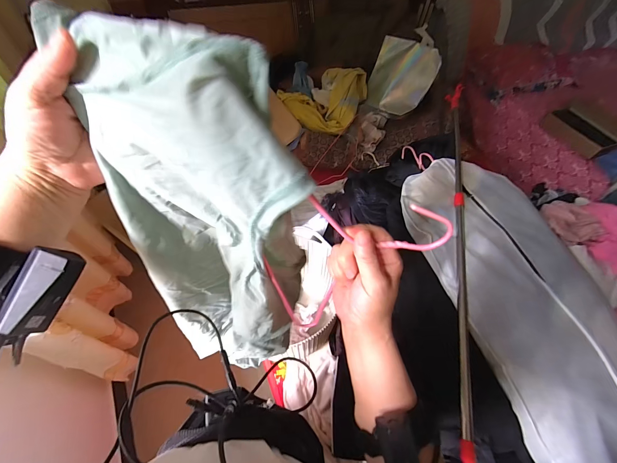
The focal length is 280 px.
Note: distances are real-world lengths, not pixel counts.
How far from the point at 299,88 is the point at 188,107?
140.2cm

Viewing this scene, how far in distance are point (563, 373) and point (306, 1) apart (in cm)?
192.7

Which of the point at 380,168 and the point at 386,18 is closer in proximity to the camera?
the point at 380,168

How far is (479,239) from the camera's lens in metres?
0.817

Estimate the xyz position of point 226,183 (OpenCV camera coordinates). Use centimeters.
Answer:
(-6.4, -3.8, 22.3)

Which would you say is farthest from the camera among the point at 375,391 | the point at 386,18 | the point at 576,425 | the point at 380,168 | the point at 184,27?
the point at 386,18

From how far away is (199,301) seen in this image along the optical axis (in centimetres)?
44.2

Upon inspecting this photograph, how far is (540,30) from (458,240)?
2.206 meters

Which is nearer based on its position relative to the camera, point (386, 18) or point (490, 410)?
point (490, 410)

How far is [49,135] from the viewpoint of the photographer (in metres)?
0.220

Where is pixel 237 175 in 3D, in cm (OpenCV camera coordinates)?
(-5.4, -4.3, 21.6)

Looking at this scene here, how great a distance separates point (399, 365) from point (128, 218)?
0.327 metres

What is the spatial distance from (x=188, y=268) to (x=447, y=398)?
70.3 centimetres

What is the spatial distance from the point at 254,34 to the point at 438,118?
98.7 centimetres

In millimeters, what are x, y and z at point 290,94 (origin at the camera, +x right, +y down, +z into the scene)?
(-89, -691, 1441)

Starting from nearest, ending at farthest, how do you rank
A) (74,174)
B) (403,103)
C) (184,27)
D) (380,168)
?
(184,27), (74,174), (380,168), (403,103)

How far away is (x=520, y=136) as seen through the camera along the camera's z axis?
180.5cm

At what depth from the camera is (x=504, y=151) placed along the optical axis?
6.178 ft

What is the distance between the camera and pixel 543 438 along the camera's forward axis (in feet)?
2.154

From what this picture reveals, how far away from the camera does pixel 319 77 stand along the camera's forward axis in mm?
1430

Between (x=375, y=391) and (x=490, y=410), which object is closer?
(x=375, y=391)

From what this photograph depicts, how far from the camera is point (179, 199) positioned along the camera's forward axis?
0.895 feet

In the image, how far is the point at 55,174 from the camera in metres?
0.243
